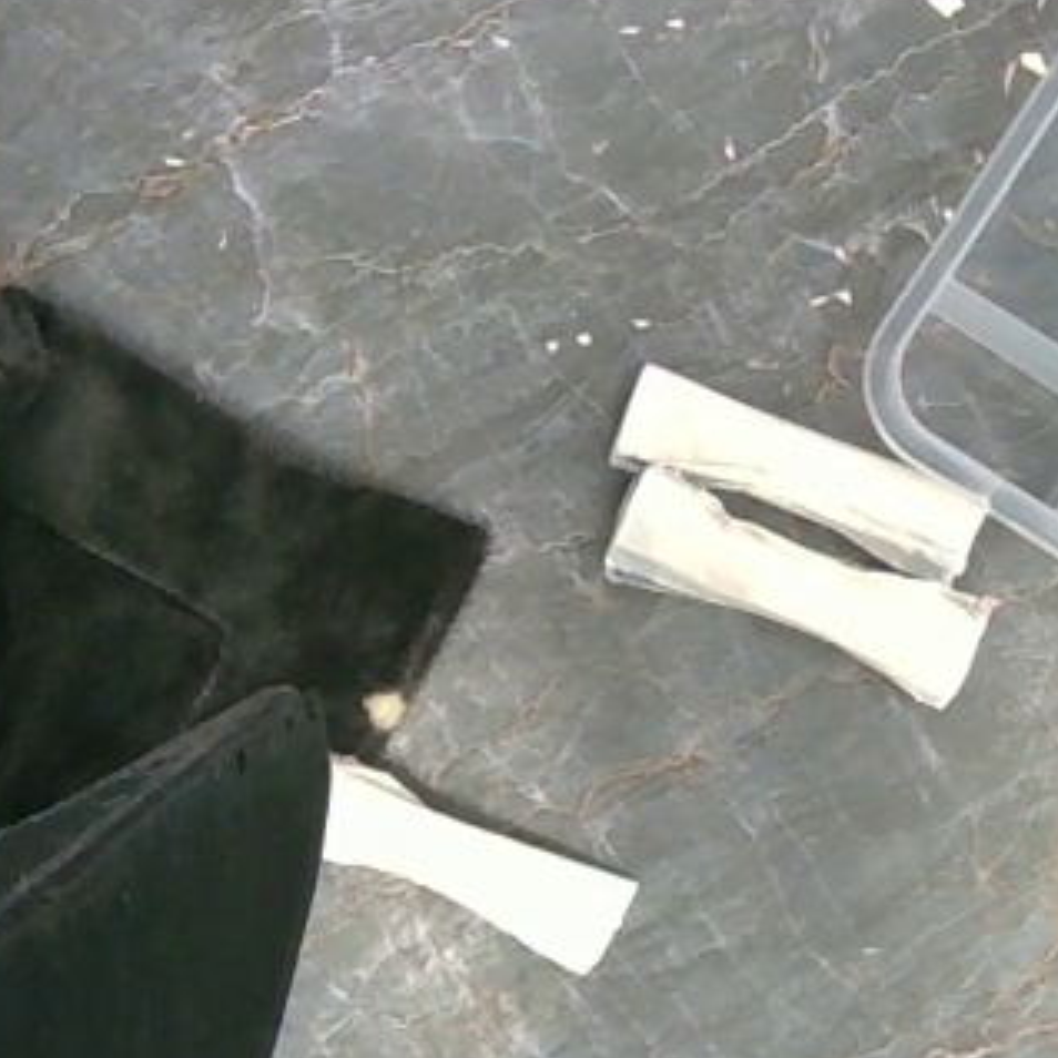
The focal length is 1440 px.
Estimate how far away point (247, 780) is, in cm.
12.4
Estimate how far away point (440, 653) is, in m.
0.325
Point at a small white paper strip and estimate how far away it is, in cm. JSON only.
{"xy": [690, 550], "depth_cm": 31.6}
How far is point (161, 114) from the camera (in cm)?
32.8
